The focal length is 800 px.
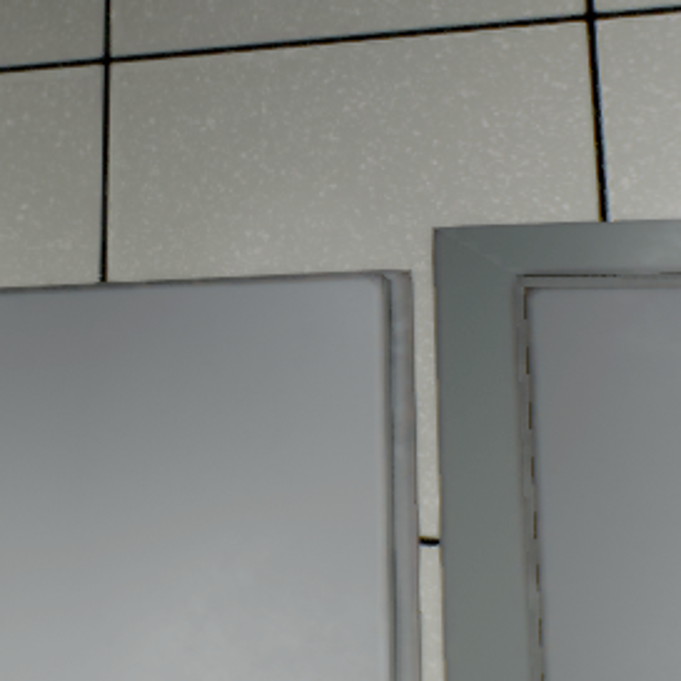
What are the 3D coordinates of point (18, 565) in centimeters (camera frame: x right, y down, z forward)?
(-59, 40, 140)

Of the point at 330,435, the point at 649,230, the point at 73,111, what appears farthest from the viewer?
the point at 73,111

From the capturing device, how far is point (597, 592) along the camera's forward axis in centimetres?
152

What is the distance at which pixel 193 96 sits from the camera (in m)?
1.67

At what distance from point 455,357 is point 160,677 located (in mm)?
758

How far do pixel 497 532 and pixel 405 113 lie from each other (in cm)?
82

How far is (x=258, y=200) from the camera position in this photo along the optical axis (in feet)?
5.38

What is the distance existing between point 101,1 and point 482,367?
1.15 metres

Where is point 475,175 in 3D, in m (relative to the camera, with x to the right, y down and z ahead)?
(0.25, -0.33, 1.61)

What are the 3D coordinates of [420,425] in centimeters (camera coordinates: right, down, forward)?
(14, 15, 158)

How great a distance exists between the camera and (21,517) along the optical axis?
4.63 ft

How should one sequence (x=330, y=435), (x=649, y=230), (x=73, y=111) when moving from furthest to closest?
1. (x=73, y=111)
2. (x=649, y=230)
3. (x=330, y=435)

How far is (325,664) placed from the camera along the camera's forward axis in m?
1.26

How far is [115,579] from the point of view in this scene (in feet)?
4.44

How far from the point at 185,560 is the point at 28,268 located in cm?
76

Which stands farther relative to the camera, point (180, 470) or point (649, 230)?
point (649, 230)

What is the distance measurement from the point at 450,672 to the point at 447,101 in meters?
1.07

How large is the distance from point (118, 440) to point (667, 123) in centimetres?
117

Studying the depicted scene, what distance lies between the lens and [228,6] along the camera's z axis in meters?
1.67

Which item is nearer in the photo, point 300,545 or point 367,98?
point 300,545

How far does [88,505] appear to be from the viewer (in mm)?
1377

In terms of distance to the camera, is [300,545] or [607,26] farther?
[607,26]

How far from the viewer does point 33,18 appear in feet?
5.61
